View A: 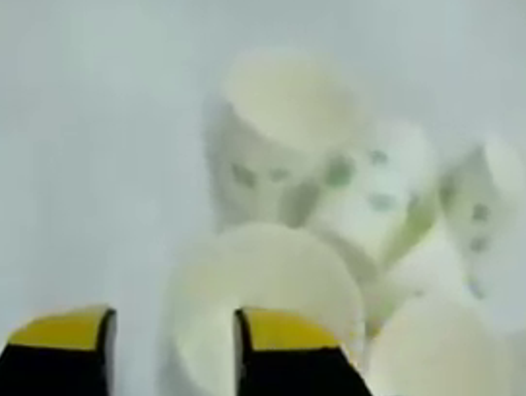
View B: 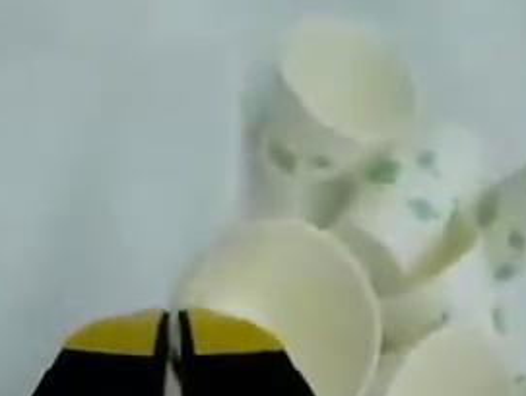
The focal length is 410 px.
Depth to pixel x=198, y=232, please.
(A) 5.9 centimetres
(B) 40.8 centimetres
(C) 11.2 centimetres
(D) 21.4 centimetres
D
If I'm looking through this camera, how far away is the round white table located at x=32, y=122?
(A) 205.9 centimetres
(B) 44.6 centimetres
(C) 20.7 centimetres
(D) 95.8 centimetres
C
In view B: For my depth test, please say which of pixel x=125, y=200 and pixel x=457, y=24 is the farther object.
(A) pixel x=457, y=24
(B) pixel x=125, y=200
A
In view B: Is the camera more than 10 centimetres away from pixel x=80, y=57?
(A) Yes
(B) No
A
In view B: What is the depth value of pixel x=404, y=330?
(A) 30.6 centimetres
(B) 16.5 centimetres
B
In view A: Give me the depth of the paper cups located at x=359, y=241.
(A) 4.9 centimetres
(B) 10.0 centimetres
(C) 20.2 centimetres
C
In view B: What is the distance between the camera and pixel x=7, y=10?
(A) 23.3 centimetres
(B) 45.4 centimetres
A
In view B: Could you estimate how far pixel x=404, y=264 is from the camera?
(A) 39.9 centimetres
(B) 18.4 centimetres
B
